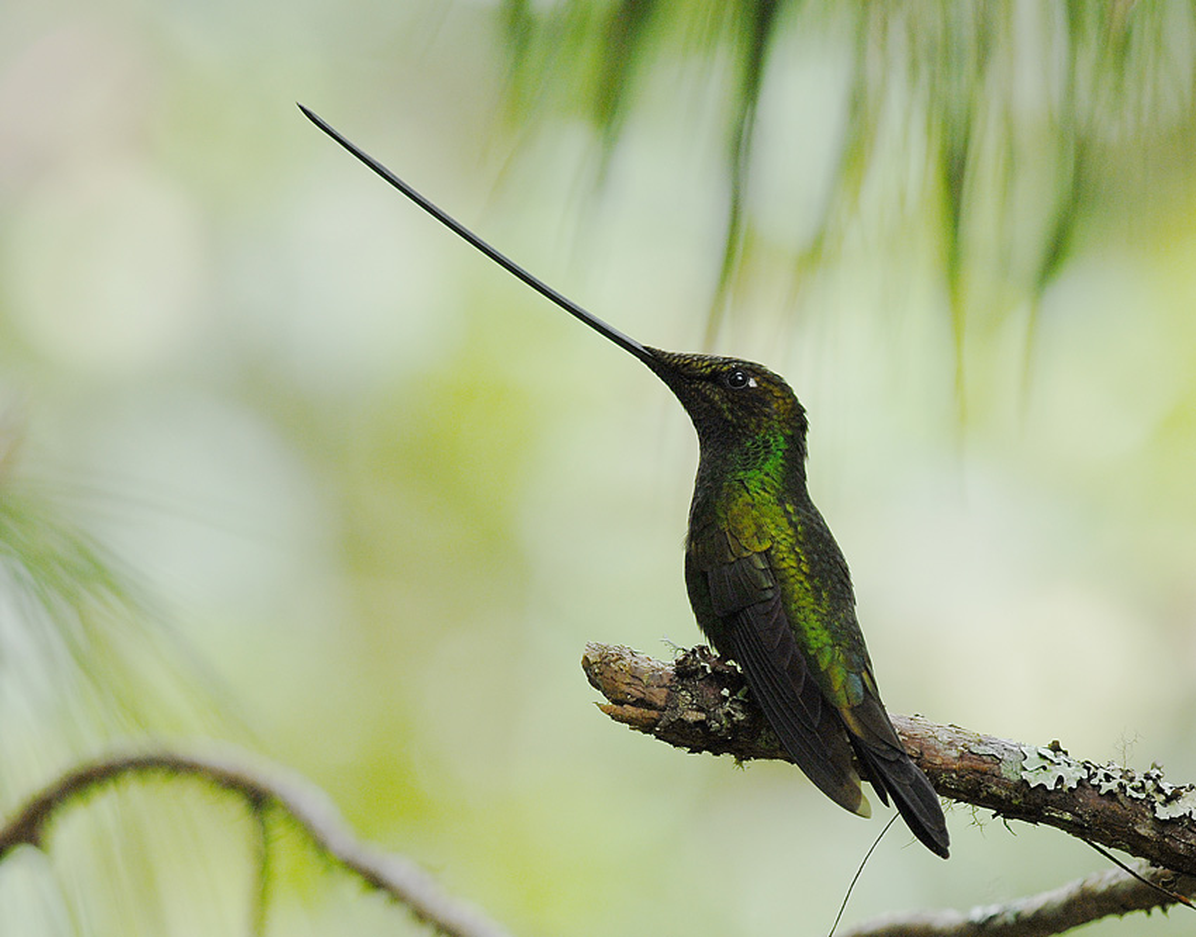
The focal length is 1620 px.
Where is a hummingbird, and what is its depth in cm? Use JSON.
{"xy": [766, 566], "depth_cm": 32.5}
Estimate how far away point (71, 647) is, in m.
0.344
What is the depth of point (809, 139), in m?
0.344
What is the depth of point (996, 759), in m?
0.299
